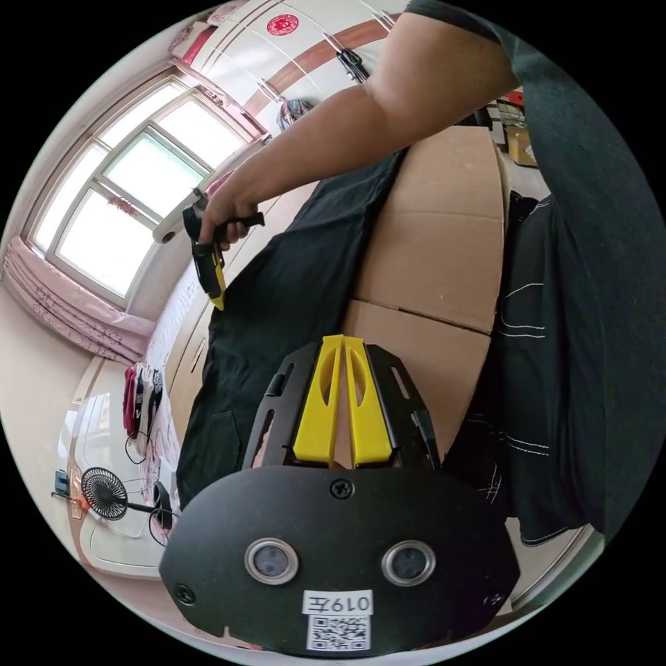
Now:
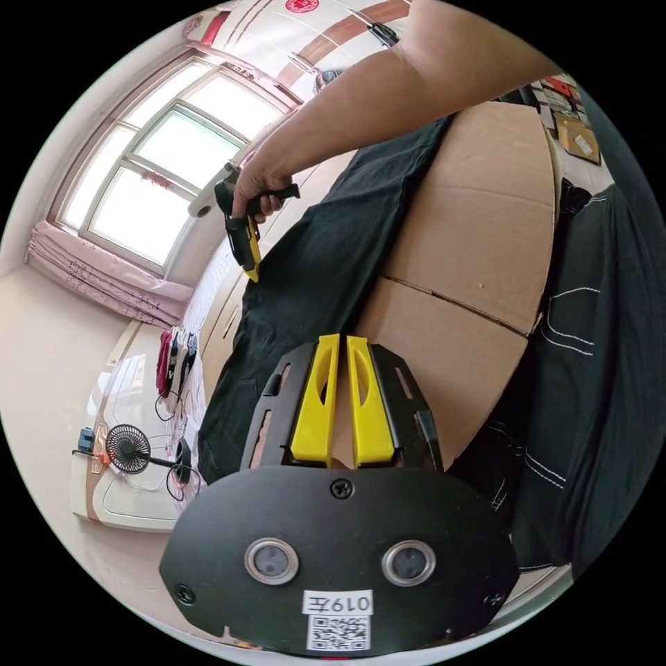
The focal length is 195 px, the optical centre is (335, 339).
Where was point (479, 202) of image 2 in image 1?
[434, 223]
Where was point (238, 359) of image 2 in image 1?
[209, 392]
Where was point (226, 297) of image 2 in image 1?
[191, 330]
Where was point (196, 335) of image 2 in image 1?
[161, 371]
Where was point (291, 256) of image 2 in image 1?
[258, 285]
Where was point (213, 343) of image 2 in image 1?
[180, 378]
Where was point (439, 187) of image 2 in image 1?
[398, 213]
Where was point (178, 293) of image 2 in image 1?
[140, 328]
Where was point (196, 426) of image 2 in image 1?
[171, 467]
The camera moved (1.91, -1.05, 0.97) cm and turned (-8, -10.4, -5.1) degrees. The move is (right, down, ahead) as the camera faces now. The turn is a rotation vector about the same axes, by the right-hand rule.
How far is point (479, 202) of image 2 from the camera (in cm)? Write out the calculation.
Match in image 1: (434, 223)
Lens distortion: too large to triangulate
Estimated depth ≈ 24.4 cm
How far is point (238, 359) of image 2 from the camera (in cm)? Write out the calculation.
Match in image 1: (209, 392)
Lens distortion: too large to triangulate
Estimated depth ≈ 57.4 cm
